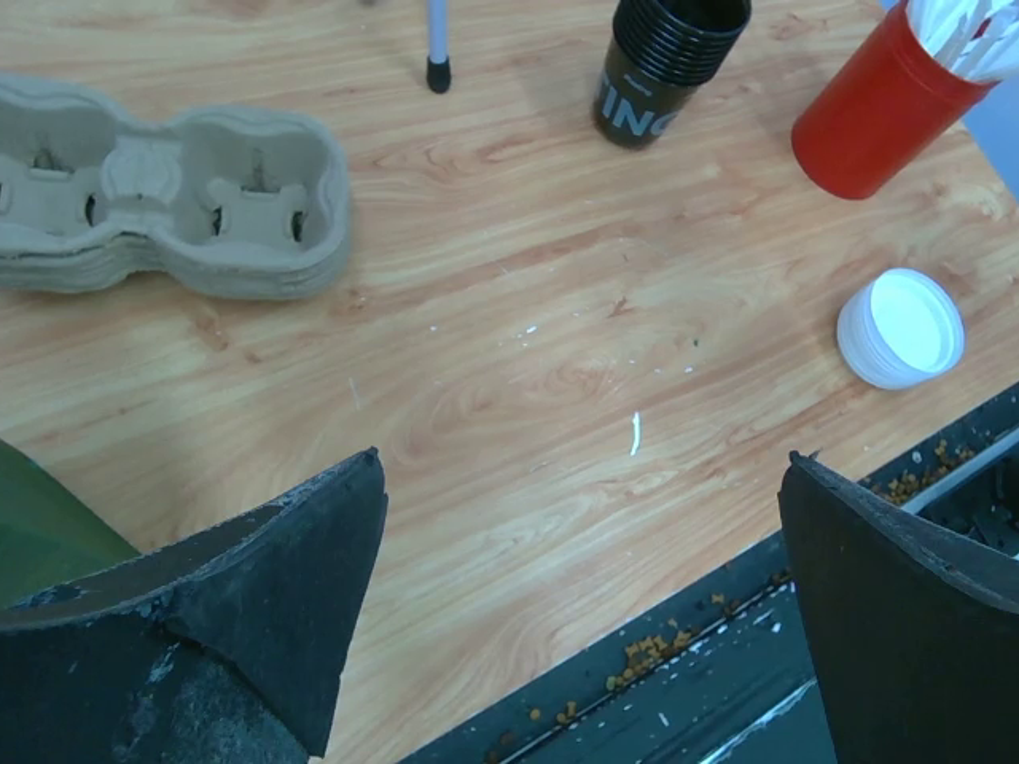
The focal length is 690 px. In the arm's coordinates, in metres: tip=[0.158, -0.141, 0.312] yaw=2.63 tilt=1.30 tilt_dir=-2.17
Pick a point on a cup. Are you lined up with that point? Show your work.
Cup: at (677, 35)
Spot straight below the gripper: (435, 603)
Offset right in the picture ≈ 0.117 m
Offset up in the picture ≈ 0.368 m
Picture right, in the arm's axes = (cos(yaw), sin(yaw)) = (cos(2.63), sin(2.63)) = (-0.872, 0.490)
Picture up, in the arm's axes = (-sin(yaw), cos(yaw)) = (-0.490, -0.872)
Move = offset right × picture right + offset up × picture up = 0.117 × (-0.872, 0.490) + 0.368 × (-0.490, -0.872) = (-0.282, -0.264) m
Goal = tip + move = (0.158, -0.141) + (-0.282, -0.264) = (-0.124, -0.405) m
Distance to move = √((-0.282)² + (-0.264)²) = 0.386 m
Lined up (within 0.02 m)? 0.386 ≥ 0.02, so no
